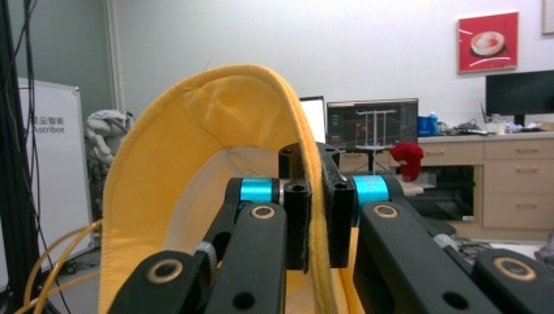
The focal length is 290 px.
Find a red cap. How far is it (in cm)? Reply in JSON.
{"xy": [407, 153], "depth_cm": 144.3}
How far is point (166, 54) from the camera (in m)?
3.286
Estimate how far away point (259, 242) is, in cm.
6.1
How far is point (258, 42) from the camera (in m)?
3.018
